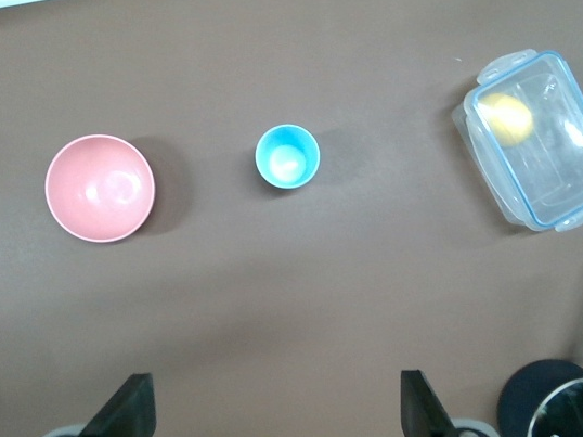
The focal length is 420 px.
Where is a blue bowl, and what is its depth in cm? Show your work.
Position in the image: (286, 151)
Opposite edges: (256, 156), (319, 156)
Apparent span = 319 - 256 = 63 px
Real span ≈ 8.2 cm
Depth = focal length · real span / apparent span = 420 · 8.2 / 63 = 54.7 cm
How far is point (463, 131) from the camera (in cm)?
58.1
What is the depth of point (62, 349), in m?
0.58
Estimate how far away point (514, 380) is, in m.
0.60
